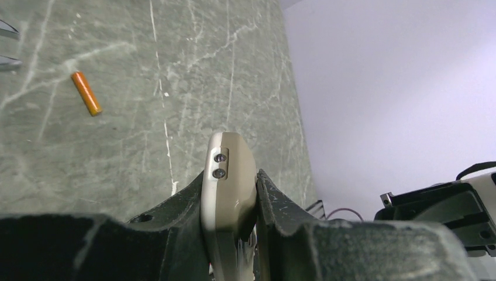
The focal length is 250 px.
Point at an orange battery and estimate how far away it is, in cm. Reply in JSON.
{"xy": [78, 77], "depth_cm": 24.5}
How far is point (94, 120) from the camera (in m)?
0.258
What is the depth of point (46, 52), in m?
0.232
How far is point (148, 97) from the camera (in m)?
0.323
